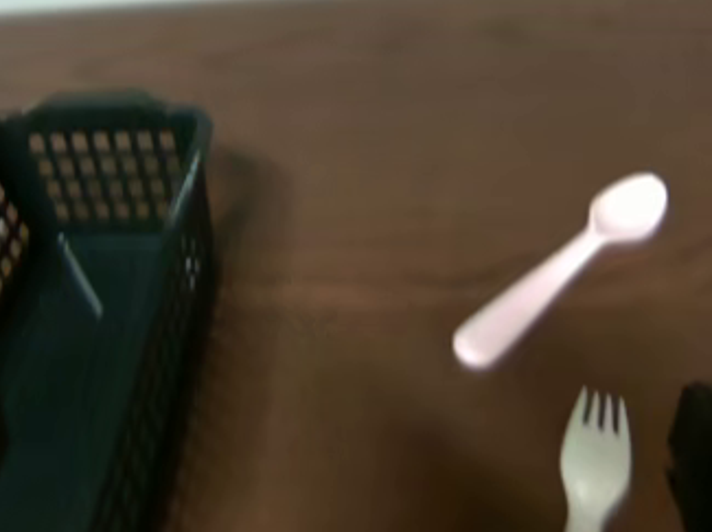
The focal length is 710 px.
To be level with the fork near (596,430), the gripper must still advance 15.6 centimetres.
To center the fork near (596,430) on the tool axis, the gripper moves 11.2 centimetres right and 15.5 centimetres down.
